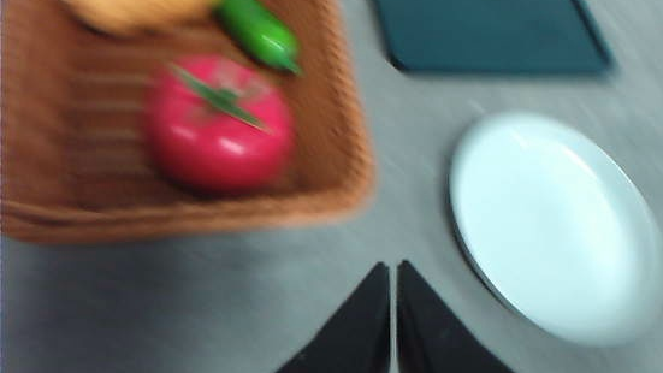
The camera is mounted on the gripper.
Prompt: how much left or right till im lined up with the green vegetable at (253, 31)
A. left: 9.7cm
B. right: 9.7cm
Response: A.

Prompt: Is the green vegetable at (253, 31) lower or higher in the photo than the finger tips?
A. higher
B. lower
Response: A.

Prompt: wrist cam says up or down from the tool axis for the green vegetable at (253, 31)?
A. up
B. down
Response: A.

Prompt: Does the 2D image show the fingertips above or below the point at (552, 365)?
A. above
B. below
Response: A.

